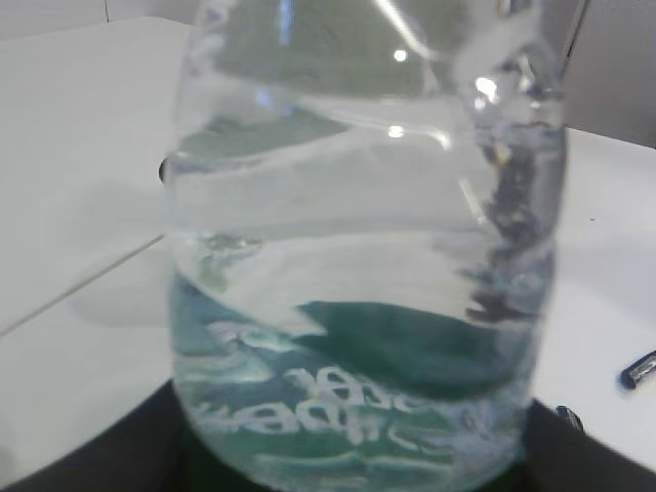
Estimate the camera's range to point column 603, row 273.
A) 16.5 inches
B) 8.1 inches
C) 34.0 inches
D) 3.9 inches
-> A) 16.5 inches
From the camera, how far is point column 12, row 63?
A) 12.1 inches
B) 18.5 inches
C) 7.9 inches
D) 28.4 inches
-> D) 28.4 inches
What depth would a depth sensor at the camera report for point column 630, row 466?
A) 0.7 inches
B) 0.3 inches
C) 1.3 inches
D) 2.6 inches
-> D) 2.6 inches
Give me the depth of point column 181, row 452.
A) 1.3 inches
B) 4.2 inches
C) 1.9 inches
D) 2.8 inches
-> D) 2.8 inches
